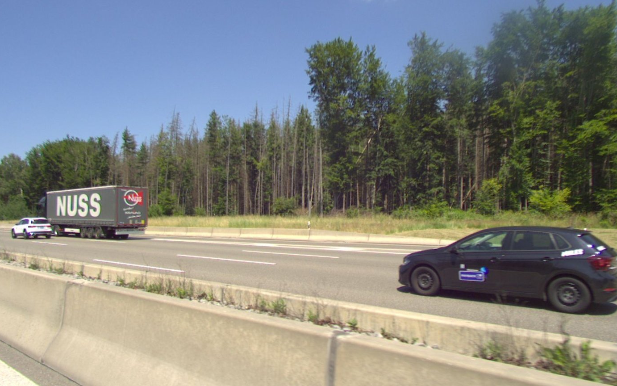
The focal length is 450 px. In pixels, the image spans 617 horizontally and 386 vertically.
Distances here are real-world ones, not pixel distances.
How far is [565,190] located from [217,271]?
43.2 m

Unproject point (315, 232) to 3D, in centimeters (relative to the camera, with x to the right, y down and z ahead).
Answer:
(51, 283, 3287)

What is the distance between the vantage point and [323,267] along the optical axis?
14491 millimetres

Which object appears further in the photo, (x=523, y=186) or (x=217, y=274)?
(x=523, y=186)

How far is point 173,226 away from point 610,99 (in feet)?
158

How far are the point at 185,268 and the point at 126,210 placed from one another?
19196 mm

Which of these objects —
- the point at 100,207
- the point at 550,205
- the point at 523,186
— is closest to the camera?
the point at 100,207

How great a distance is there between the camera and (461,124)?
2331 inches

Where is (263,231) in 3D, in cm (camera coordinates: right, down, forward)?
(-364, 300, 3569)

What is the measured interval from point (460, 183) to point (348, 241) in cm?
4677

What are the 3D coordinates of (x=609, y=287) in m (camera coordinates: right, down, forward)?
(4.73, 1.45, 7.11)

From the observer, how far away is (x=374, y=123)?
236 feet

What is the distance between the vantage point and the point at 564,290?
7.56 metres

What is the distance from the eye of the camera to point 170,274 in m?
12.8

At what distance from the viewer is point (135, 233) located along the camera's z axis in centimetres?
3155

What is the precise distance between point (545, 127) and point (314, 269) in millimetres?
53800

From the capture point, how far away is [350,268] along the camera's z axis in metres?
14.2

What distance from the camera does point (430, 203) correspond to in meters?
51.4

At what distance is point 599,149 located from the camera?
48.8 meters

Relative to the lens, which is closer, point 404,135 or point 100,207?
point 100,207

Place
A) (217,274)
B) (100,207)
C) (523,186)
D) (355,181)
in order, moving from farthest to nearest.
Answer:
1. (355,181)
2. (523,186)
3. (100,207)
4. (217,274)

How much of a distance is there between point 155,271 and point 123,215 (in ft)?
65.7

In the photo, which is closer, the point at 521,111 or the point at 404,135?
the point at 521,111
